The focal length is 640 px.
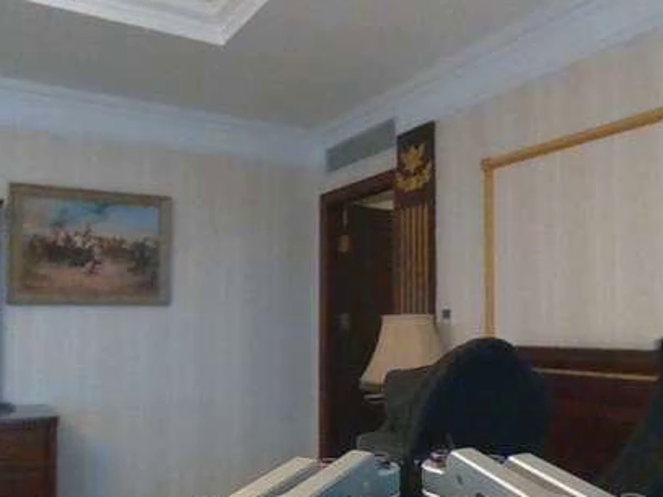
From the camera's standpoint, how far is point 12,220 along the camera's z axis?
10.704ft

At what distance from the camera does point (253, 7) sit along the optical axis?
2.55 m

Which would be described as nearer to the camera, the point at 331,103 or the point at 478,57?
the point at 478,57

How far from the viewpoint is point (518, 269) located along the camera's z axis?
258.8cm

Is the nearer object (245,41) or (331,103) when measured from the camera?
(245,41)

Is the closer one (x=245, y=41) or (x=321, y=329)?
(x=245, y=41)

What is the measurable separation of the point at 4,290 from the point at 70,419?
0.72 m

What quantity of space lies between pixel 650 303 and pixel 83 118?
9.472 feet

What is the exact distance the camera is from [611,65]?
228.8cm

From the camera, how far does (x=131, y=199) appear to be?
11.697 feet

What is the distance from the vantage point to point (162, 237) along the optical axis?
363.0 cm

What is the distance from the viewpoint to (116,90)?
3.42 metres

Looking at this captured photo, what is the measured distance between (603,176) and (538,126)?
40.1 centimetres

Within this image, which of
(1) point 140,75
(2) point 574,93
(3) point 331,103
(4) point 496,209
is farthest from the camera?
(3) point 331,103

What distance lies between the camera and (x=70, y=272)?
3.37 meters

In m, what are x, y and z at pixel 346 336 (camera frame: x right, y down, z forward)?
(0.092, 0.543, 3.926)

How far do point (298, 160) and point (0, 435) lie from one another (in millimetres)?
2271

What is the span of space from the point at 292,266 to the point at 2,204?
63.25 inches

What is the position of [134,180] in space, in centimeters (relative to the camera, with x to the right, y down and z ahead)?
(-107.0, -36.8, 359.3)

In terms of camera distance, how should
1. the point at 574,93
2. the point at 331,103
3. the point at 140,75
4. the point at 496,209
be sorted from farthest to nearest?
the point at 331,103
the point at 140,75
the point at 496,209
the point at 574,93

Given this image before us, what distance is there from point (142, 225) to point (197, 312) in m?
0.57

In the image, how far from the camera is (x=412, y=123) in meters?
3.28

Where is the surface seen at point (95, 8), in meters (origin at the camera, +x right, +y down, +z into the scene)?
(-0.905, -0.917, 2.582)
